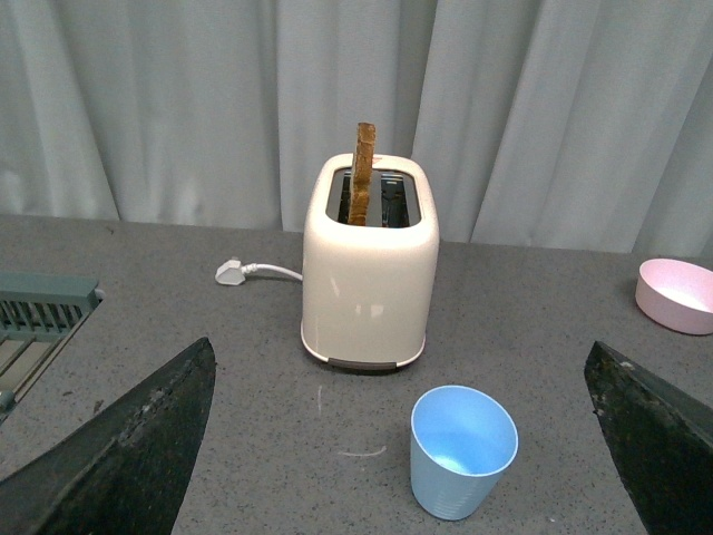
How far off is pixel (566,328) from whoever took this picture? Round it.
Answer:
I'd estimate 22 in.
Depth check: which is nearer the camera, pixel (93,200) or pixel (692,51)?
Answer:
Pixel (692,51) is in front.
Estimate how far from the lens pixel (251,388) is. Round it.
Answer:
Depth: 18 in.
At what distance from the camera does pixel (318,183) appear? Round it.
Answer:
I'd estimate 19 in.
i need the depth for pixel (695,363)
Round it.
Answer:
Looks like 20 in.
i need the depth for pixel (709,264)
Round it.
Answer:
Approximately 28 in.
